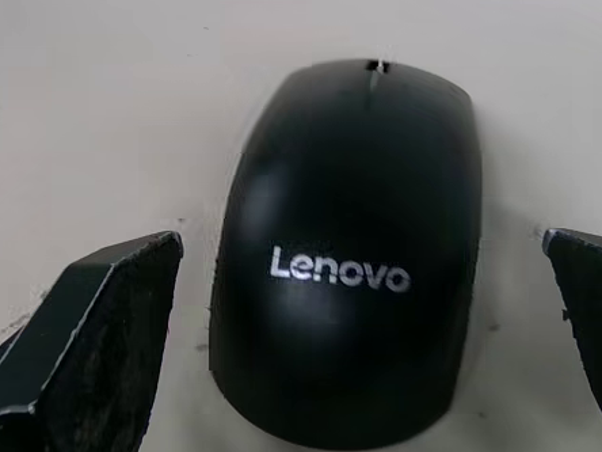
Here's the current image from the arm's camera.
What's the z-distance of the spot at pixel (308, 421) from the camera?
around 9.7 centimetres
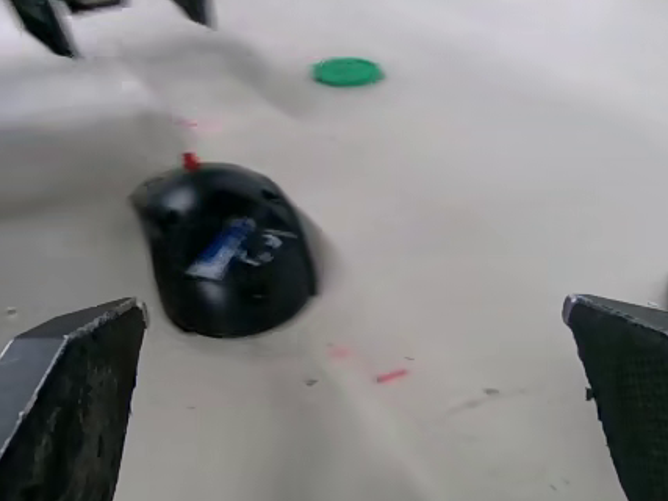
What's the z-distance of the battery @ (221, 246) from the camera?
around 22.0 centimetres
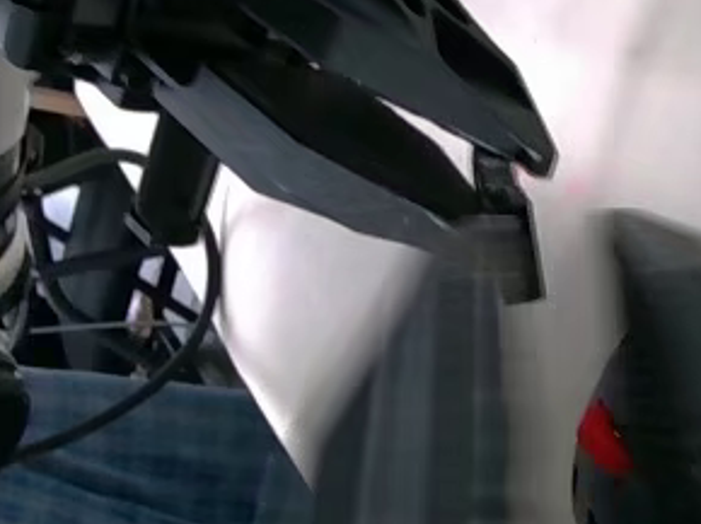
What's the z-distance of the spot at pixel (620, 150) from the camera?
around 21.7 centimetres
